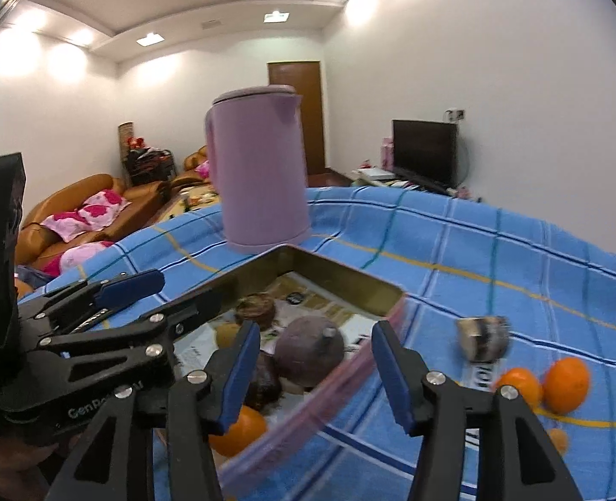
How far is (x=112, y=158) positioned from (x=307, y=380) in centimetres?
466.5

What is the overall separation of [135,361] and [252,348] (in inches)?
1.94

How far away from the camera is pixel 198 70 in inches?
128.49

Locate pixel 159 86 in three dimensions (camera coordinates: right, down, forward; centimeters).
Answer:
(-247.1, -273.2, 318.2)

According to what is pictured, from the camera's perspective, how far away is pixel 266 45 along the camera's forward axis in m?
3.336

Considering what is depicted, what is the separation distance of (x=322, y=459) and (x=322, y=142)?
180.80 inches

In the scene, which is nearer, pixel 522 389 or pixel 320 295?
pixel 522 389

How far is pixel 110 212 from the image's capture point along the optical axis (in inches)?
78.19

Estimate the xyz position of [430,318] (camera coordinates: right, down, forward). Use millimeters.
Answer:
(115, 63, 222)

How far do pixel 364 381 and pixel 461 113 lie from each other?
6.157 ft

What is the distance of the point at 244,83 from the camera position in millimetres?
3564

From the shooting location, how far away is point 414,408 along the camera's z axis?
60mm

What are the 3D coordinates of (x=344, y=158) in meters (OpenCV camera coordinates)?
(0.524, -1.343, 3.649)

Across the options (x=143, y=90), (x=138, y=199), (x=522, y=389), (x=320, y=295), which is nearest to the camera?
(x=522, y=389)

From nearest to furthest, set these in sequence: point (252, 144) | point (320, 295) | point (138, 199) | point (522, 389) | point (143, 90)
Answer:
point (522, 389) → point (320, 295) → point (252, 144) → point (138, 199) → point (143, 90)

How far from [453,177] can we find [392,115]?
3.671 feet

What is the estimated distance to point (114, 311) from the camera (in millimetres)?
254

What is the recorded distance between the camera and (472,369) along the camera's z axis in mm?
165

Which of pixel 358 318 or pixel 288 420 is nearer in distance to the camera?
pixel 288 420

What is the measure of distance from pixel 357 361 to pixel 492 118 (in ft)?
5.611

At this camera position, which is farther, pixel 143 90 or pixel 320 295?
pixel 143 90

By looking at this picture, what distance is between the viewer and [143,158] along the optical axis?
10.582ft

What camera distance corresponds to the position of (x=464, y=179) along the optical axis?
153.6 cm
